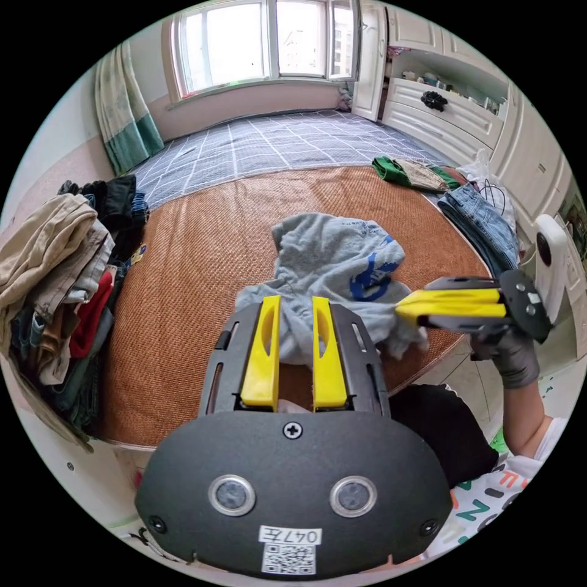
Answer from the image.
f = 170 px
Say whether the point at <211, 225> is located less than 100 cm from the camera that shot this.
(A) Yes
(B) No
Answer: A
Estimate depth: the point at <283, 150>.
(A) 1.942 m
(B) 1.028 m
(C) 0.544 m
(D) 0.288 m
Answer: B
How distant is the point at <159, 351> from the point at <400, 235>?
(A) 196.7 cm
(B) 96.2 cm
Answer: B
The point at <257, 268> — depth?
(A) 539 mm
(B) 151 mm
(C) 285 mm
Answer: A
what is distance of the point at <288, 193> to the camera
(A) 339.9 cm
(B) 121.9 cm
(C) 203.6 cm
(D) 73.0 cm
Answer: D
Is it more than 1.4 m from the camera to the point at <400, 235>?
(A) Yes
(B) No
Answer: B
